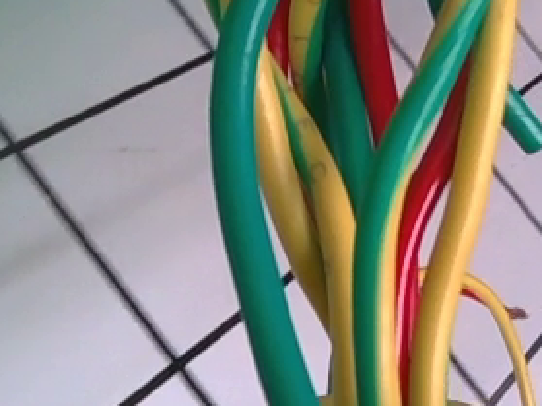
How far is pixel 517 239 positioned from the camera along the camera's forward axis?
15.14 inches

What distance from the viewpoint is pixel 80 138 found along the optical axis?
309mm

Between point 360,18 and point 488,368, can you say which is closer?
point 360,18

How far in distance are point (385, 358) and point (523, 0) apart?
1.504 feet

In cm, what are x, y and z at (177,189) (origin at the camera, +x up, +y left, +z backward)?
(0.6, 3.7, -31.8)

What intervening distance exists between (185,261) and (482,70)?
0.248 meters

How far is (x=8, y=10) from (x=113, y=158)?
0.242ft

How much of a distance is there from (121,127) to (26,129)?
36mm

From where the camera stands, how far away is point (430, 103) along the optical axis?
65 millimetres

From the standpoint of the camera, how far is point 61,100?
0.312m

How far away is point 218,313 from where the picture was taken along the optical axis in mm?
303

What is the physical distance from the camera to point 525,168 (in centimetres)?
40.9

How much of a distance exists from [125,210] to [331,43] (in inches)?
9.25

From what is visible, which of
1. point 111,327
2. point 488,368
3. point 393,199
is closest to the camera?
point 393,199

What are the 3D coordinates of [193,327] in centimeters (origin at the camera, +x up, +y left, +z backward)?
(-4.6, 2.8, -29.7)

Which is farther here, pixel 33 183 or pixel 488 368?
pixel 488 368

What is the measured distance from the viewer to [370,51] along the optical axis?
7.8 centimetres

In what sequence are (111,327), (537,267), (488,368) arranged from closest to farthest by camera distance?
1. (111,327)
2. (488,368)
3. (537,267)

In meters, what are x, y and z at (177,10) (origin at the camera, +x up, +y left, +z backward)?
(0.088, 0.042, -0.354)

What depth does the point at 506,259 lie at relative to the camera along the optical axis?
1.235 feet

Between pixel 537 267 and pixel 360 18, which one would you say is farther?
pixel 537 267

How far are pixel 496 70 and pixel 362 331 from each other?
0.084 ft

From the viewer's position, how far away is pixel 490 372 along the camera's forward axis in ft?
1.128
